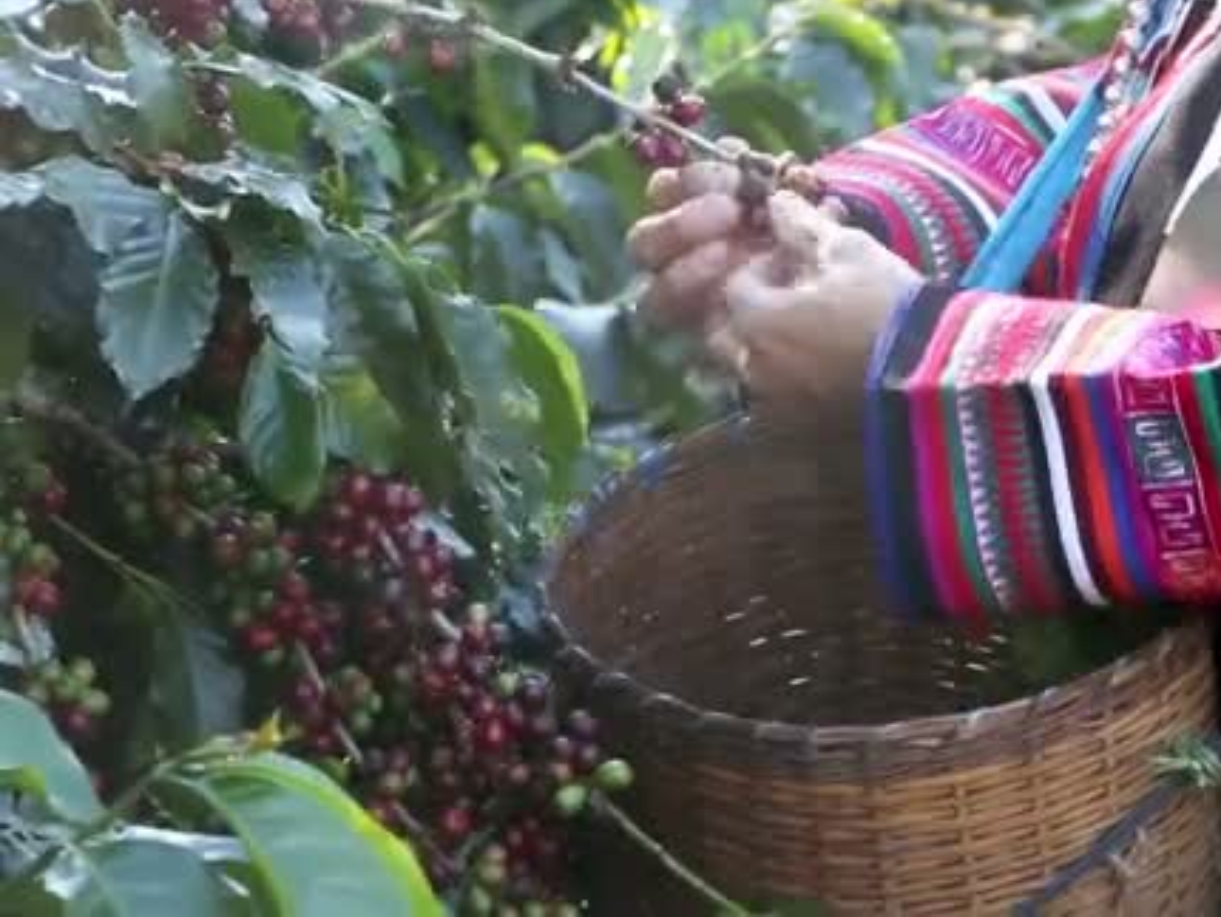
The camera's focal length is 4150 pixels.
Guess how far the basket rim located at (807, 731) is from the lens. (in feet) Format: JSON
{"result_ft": 5.9}

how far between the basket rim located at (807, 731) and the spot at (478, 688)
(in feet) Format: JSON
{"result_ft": 0.5}

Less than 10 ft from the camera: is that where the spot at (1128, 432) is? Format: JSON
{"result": true}

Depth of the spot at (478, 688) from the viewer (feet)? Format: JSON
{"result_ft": 6.1}

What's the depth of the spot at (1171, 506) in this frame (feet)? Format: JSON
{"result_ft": 6.1}

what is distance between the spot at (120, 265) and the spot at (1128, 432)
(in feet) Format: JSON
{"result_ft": 1.5}

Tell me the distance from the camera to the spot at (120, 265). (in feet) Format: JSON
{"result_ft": 5.7}

